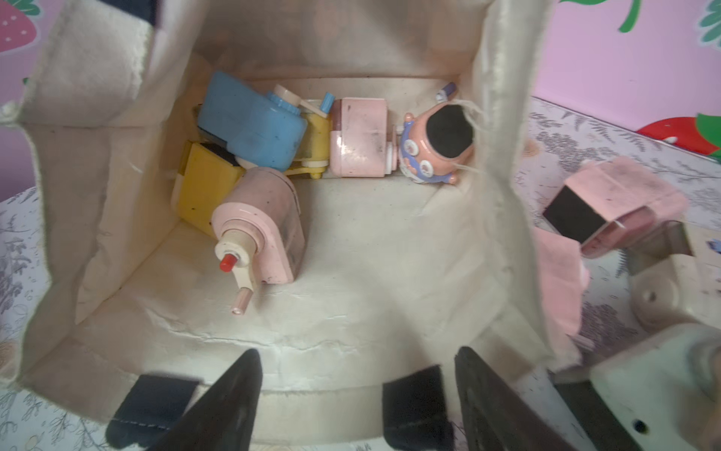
Input: How far is it, along the gripper's heading, from the fingertips to the pink cartoon sharpener seen at x=614, y=201?
Output: Roughly 13.9 centimeters.
Input: What's the camera's distance to the yellow sharpener seen at x=211, y=171?
Output: Roughly 25.6 centimeters.
Input: Q: in the gripper frame, how should the end effector translate to align with the yellow sharpener seen at x=211, y=171?
Output: 14.9 centimeters left, 1.6 centimeters up.
Input: Which side of the fingers is the pink cartoon sharpener seen at x=614, y=201 on, and how far over?
Output: 21.9 centimeters right.
